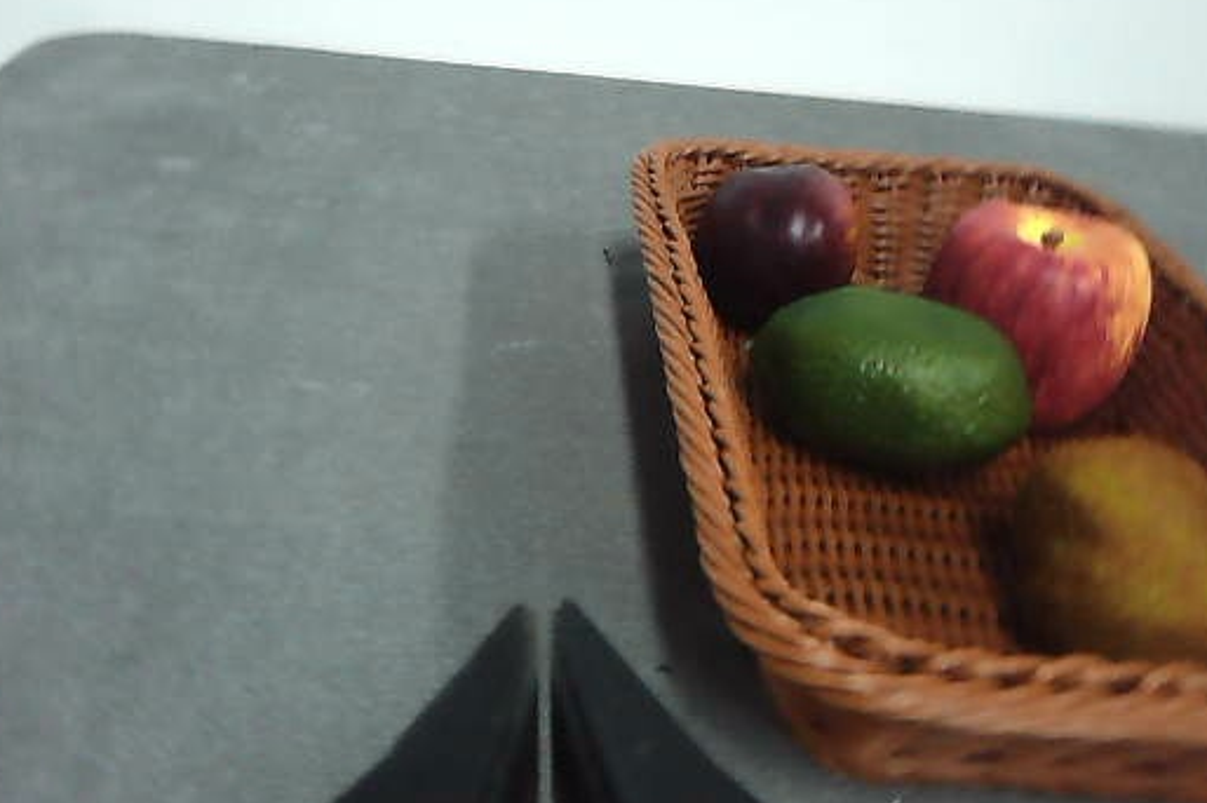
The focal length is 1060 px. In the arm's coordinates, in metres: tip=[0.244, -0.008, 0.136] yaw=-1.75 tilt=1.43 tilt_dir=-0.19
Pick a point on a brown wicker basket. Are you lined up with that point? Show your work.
Brown wicker basket: at (848, 576)
Where the gripper would land, going straight down: below the image
Offset right in the image ≈ 0.095 m
Offset up in the image ≈ 0.143 m
Image right, in the arm's axes = (cos(yaw), sin(yaw)) = (cos(-1.75), sin(-1.75)) = (-0.178, -0.984)
Image up, in the arm's axes = (-sin(yaw), cos(yaw)) = (0.984, -0.178)
Move = offset right × image right + offset up × image up = 0.095 × (-0.178, -0.984) + 0.143 × (0.984, -0.178) = (0.124, -0.119) m
Goal = tip + move = (0.244, -0.008) + (0.124, -0.119) = (0.368, -0.127) m
Length of the move = √(0.124² + (-0.119)²) = 0.172 m
Lined up (within 0.02 m)? 0.172 ≥ 0.02, so no
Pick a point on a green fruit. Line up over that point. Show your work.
Green fruit: at (891, 379)
Where the gripper would land, going straight down: below the image
Offset right in the image ≈ 0.109 m
Offset up in the image ≈ 0.185 m
Image right, in the arm's axes = (cos(yaw), sin(yaw)) = (cos(-1.75), sin(-1.75)) = (-0.178, -0.984)
Image up, in the arm's axes = (-sin(yaw), cos(yaw)) = (0.984, -0.178)
Move = offset right × image right + offset up × image up = 0.109 × (-0.178, -0.984) + 0.185 × (0.984, -0.178) = (0.163, -0.140) m
Goal = tip + move = (0.244, -0.008) + (0.163, -0.140) = (0.407, -0.148) m
Length of the move = √(0.163² + (-0.140)²) = 0.215 m
Lined up before the move (within 0.02 m)? 0.215 ≥ 0.02, so no
